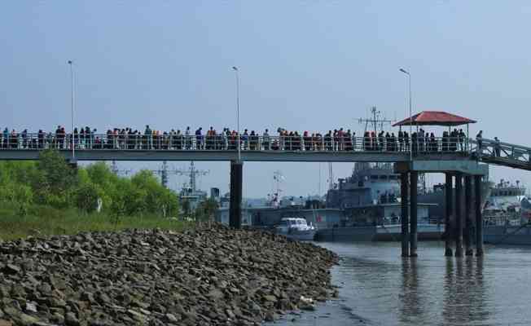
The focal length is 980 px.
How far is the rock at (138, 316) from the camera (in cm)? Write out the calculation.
Edges: (127, 309), (146, 321)
Actual size ~ 45.8 cm
Size in the image = sqrt((146 - 127)**2 + (321 - 309)**2) = 22 px
Distance from the camera = focal length * actual size / size in the image = 980 * 45.8 / 22 = 2040.2 cm
